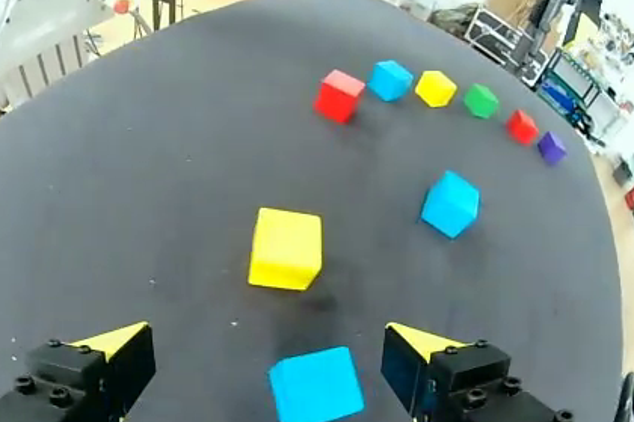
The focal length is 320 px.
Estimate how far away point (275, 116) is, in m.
0.24
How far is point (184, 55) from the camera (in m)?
0.28
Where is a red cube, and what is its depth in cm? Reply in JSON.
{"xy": [338, 95], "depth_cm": 23.7}
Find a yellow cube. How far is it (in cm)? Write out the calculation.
Position in the image: (286, 258)
Endpoints: (252, 245), (321, 254)
Size in pixels = √((321 - 252)² + (254 - 245)²) = 70 px
True size ≈ 3.2 cm
Distance = focal length × true size / size in pixels = 320 × 3.2 / 70 = 14.6 cm
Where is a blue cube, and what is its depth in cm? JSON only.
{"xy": [316, 386], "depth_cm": 11.3}
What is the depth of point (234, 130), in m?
0.23
